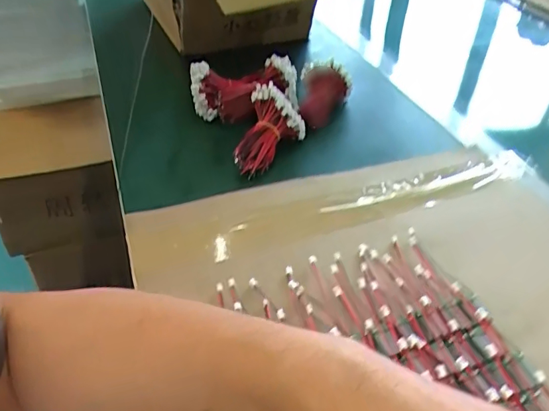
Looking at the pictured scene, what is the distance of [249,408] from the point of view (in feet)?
0.825

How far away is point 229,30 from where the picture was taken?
2.293ft

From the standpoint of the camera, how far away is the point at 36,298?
1.104ft

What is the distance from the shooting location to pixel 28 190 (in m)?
0.966

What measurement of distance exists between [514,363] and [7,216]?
964 millimetres

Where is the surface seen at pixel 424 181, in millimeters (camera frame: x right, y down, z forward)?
(159, -25, 525)

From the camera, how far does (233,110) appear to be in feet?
1.908

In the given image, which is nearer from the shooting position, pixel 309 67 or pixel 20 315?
pixel 20 315

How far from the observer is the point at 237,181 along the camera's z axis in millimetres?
522

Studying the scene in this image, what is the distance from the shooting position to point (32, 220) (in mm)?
1029

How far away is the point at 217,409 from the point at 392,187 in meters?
0.320

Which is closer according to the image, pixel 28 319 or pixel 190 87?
pixel 28 319

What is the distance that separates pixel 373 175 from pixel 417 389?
1.019ft

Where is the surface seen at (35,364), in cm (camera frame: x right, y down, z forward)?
(-14.9, 10.0, 30.8)

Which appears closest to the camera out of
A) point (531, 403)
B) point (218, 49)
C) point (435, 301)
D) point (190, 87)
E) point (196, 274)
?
point (531, 403)

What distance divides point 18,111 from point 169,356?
971 mm

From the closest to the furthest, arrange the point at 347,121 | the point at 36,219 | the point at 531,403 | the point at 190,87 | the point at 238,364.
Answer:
1. the point at 238,364
2. the point at 531,403
3. the point at 190,87
4. the point at 347,121
5. the point at 36,219

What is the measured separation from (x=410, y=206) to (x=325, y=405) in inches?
11.71

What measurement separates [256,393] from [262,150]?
320 mm

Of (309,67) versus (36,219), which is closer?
(309,67)

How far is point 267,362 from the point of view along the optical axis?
24.5cm

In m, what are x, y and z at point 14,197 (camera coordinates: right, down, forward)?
(-0.508, -0.016, 0.966)

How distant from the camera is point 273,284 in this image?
0.421 meters
